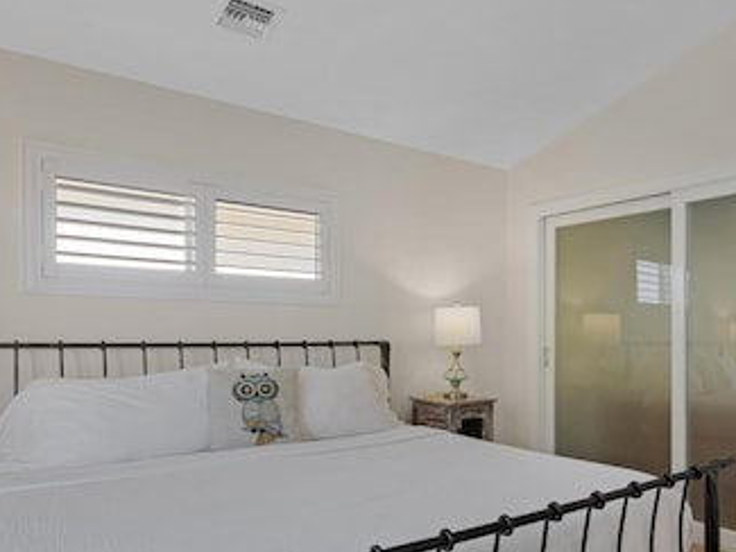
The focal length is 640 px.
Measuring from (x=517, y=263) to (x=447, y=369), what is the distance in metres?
0.96

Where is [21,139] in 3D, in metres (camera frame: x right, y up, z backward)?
(-1.50, 0.59, -3.16)

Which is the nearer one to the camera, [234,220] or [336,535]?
[336,535]

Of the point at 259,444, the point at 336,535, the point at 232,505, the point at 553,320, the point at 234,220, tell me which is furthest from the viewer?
the point at 553,320

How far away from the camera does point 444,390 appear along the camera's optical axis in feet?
14.0

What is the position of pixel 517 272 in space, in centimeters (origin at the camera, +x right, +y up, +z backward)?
(110, 2, -454)

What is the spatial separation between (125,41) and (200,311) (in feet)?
4.23

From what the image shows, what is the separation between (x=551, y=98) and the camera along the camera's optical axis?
3.84 meters

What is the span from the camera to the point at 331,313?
12.6 feet

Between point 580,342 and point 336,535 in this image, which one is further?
point 580,342

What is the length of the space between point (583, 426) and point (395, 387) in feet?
4.20

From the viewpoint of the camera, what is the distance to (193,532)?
64.6 inches

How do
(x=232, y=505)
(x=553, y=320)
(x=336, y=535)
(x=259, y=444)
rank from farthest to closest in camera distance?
(x=553, y=320) > (x=259, y=444) > (x=232, y=505) > (x=336, y=535)

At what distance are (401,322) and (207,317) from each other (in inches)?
48.1

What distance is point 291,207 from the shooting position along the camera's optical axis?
12.4ft

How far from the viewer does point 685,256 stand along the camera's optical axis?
3.40 m

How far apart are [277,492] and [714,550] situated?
140 cm

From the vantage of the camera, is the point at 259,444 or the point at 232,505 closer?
the point at 232,505

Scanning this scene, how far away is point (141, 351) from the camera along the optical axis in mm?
3300

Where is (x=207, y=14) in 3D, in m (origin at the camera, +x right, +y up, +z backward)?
(-0.67, 1.12, -3.02)

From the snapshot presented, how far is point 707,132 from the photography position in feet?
11.0

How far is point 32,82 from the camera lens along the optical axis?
3214 millimetres

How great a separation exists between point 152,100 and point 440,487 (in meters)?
2.47
